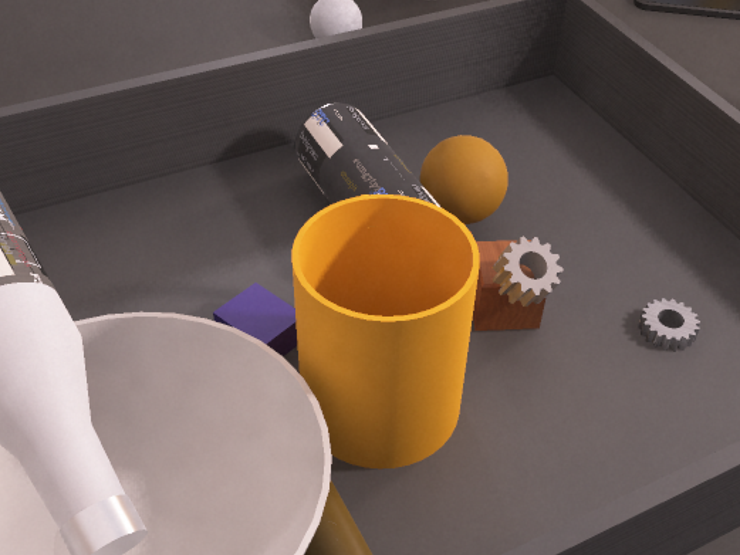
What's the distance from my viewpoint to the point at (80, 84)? 72.5 centimetres
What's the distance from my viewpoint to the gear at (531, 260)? 50.8 centimetres
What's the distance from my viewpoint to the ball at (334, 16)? 73.9 centimetres
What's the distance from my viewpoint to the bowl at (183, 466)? 45.7 centimetres
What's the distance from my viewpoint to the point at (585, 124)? 69.6 centimetres
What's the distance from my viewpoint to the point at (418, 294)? 49.0 centimetres
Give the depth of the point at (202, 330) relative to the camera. 45.6 centimetres
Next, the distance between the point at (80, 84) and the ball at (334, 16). 20.3 centimetres
